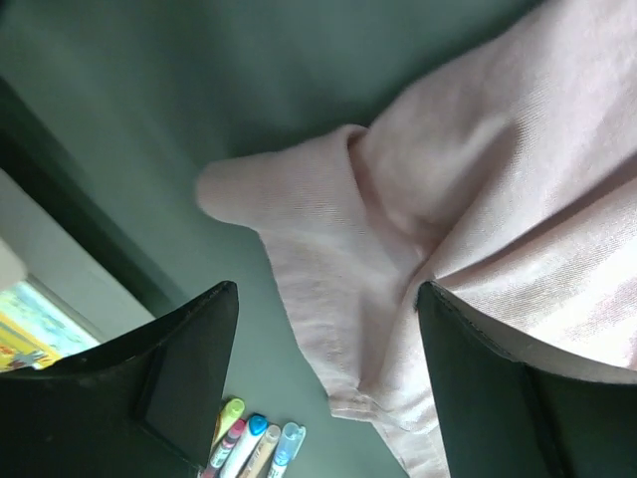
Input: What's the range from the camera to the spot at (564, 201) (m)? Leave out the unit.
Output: 0.134
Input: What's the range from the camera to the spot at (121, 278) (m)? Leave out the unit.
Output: 0.210
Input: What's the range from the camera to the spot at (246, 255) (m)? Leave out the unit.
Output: 0.190
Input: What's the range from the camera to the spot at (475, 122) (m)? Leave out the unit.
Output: 0.123
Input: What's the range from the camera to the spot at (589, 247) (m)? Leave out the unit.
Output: 0.136
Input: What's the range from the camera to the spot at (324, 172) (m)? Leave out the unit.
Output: 0.133
